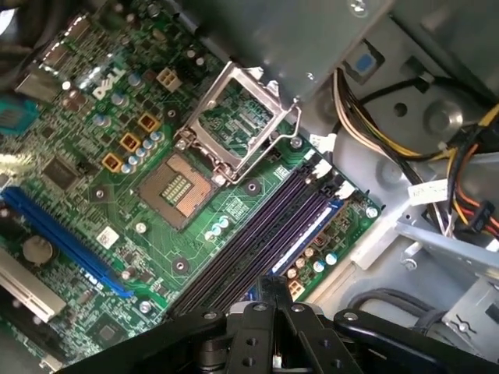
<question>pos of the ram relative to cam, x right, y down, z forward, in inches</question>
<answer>(1.5, 0.9, 7.5)</answer>
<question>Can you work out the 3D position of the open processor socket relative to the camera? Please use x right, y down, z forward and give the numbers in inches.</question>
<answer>(-2.0, -0.1, 8.4)</answer>
